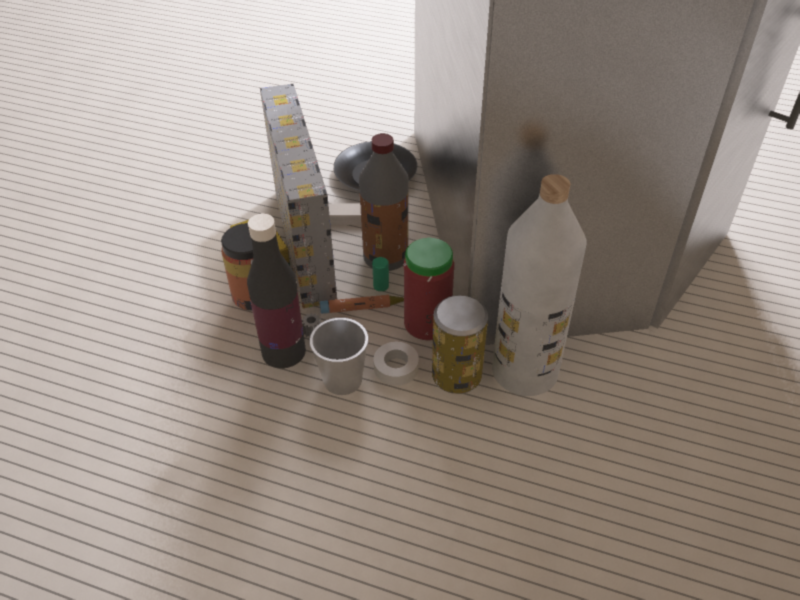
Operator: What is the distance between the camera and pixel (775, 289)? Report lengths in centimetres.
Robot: about 116.8 centimetres
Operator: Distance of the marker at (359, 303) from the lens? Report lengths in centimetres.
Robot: about 113.4 centimetres
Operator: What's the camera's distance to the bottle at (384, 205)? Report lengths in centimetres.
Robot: about 111.0 centimetres
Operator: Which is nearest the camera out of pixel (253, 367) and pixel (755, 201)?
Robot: pixel (253, 367)
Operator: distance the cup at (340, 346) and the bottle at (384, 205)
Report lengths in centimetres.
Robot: about 20.7 centimetres
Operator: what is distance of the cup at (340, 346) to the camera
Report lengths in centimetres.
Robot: about 105.2 centimetres
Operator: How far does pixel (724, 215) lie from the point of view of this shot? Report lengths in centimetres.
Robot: about 114.3 centimetres
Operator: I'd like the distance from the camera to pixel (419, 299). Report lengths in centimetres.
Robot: about 104.4 centimetres
